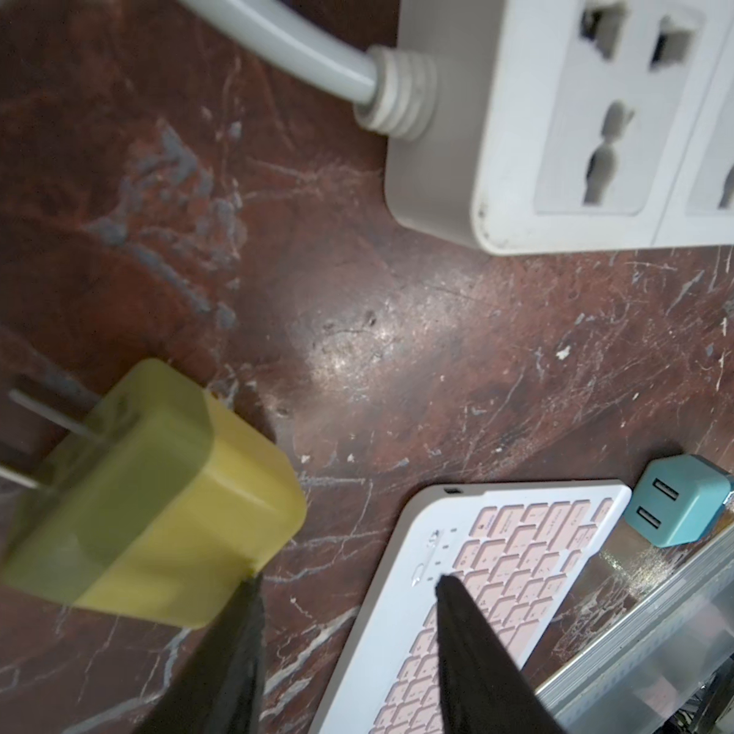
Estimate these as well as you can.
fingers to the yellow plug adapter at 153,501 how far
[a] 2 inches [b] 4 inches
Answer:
a
